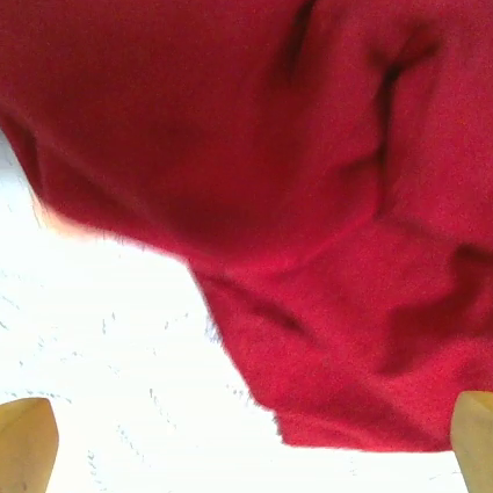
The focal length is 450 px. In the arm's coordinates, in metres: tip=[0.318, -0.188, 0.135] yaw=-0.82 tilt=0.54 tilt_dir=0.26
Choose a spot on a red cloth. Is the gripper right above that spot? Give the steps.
Red cloth: pixel (369, 153)
Where the gripper would land: (183, 329)
Gap right in the image ≈ 0.081 m
Gap up in the image ≈ 0.079 m
Image right, in the arm's axes = (cos(yaw), sin(yaw)) = (cos(-0.82), sin(-0.82)) = (0.682, -0.731)
Image up, in the arm's axes = (-sin(yaw), cos(yaw)) = (0.731, 0.682)
Move = gap right * image right + gap up * image up = 0.081 * (0.682, -0.731) + 0.079 * (0.731, 0.682) = (0.113, -0.005) m
New position = tip + move = (0.318, -0.188) + (0.113, -0.005) = (0.431, -0.193) m
Length of the move = sqrt(0.113^2 + (-0.005)^2) = 0.113 m
Lined up (within 0.02 m)? 0.113 >= 0.02, so no
